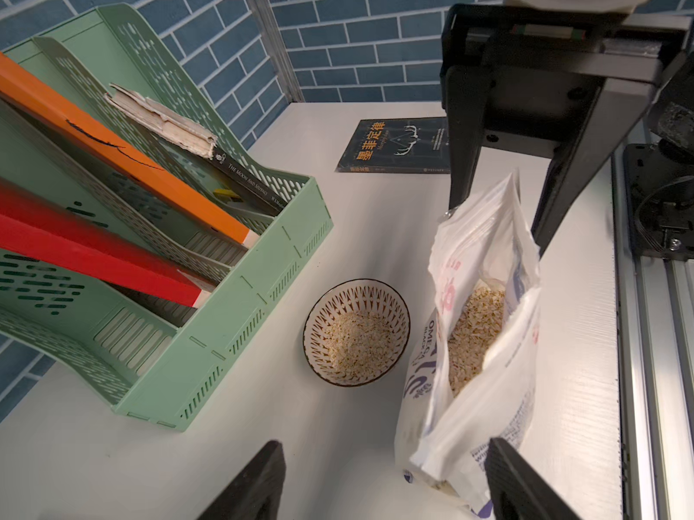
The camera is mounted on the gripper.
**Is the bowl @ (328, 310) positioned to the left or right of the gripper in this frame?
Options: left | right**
left

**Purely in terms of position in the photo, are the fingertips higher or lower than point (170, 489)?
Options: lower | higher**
higher

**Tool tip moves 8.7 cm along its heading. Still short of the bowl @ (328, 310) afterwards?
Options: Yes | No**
Yes

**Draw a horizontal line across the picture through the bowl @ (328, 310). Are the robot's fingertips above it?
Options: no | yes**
no

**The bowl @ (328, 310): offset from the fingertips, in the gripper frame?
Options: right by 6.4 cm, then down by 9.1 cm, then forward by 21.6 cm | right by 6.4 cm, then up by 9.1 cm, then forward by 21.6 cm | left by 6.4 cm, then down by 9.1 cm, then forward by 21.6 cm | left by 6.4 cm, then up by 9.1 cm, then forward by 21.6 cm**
left by 6.4 cm, then down by 9.1 cm, then forward by 21.6 cm

